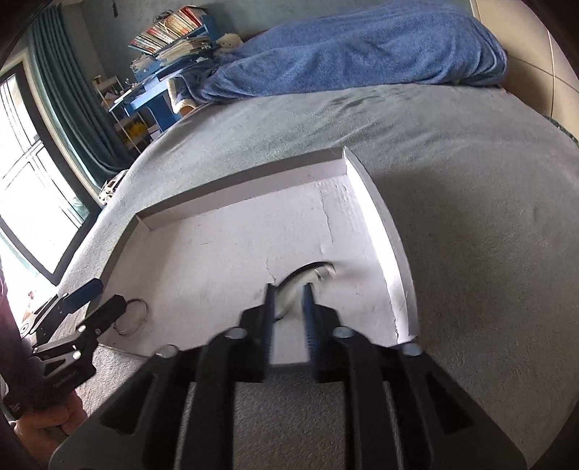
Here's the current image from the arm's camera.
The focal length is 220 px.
Operator: what is the distance from camera to the spot at column 334, row 68 minus the distance to the spot at column 339, row 227
Give it in millimeters. No need to be exact.
Robot: Roughly 397 mm farther from the camera.
Operator: Seen from the camera, which is farther off, the spot at column 106, row 229 or the spot at column 232, row 308?
Robot: The spot at column 106, row 229, I'd say.
Operator: If I'm looking through this camera, how far away is the spot at column 349, row 103? Give it in millimeters. No need to be exact.
Robot: Looks like 411 mm.
Operator: What depth does the camera see the spot at column 307, row 163 at? Give it in millimeters. No need to be exact.
Robot: Roughly 223 mm.
Operator: How far does the camera sit from the spot at column 216, row 383? Give it in millimeters. No need to be exact.
Robot: About 52 mm from the camera.
Operator: What's the length of the vector from the spot at column 334, row 68 to the spot at column 106, row 229? Give it in millimeters. No need to be exact.
Robot: About 804 mm apart.
